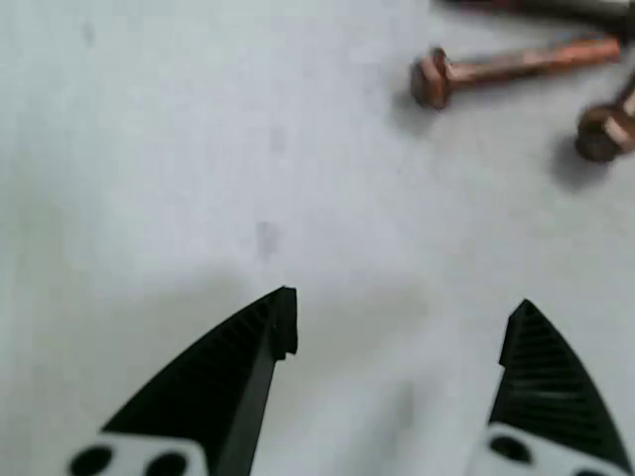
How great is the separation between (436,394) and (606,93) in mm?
122

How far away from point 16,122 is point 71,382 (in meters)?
0.100

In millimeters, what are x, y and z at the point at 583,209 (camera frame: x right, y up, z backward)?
(90, 9, -152)

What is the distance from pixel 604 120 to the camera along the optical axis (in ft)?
0.467

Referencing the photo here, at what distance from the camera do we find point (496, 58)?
161 mm

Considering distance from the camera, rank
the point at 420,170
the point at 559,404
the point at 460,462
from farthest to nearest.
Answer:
the point at 420,170
the point at 460,462
the point at 559,404

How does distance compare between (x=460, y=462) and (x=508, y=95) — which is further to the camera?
(x=508, y=95)

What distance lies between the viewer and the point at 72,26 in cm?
17.7

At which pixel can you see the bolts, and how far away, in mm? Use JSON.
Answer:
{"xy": [516, 64], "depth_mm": 159}

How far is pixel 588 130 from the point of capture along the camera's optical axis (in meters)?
0.147

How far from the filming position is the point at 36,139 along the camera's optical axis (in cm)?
16.9

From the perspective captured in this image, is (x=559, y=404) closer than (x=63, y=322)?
Yes

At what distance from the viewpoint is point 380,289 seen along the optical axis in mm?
150

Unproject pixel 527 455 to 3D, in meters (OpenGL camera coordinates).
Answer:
(0.034, -0.036, -0.073)

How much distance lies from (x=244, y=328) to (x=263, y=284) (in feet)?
0.134

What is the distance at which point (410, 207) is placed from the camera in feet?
0.509

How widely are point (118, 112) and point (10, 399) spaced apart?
0.106 metres

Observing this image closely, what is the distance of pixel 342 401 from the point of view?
14.2cm

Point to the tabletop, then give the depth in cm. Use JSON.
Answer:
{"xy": [150, 149], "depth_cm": 16.5}
